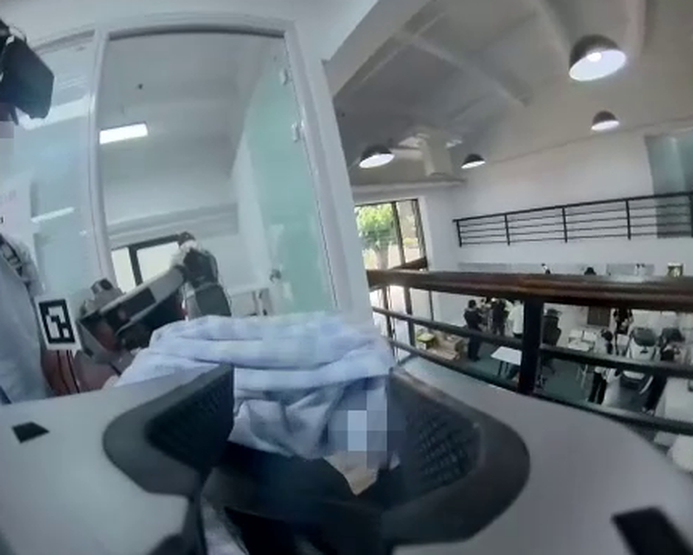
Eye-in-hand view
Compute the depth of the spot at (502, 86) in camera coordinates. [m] 2.84 metres.
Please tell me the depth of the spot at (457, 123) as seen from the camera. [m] 4.26 metres.
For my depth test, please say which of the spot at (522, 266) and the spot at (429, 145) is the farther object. The spot at (522, 266).
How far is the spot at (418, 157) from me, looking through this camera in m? 3.32 metres.
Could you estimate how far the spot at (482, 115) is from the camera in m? 3.97 metres.
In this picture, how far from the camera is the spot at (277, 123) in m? 1.11 metres.
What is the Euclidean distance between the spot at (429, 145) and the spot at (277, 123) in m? 2.83 metres.
